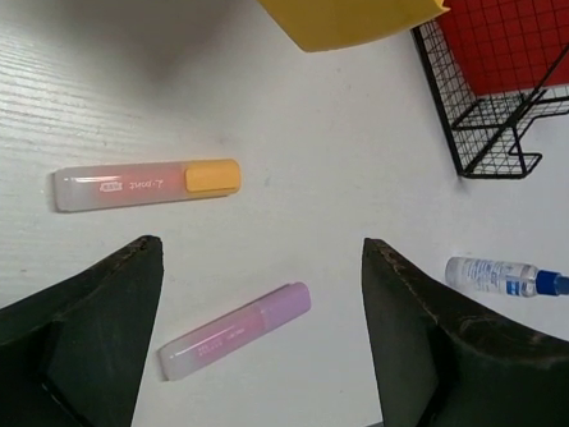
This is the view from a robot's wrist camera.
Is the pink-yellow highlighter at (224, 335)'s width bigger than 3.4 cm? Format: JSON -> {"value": false}
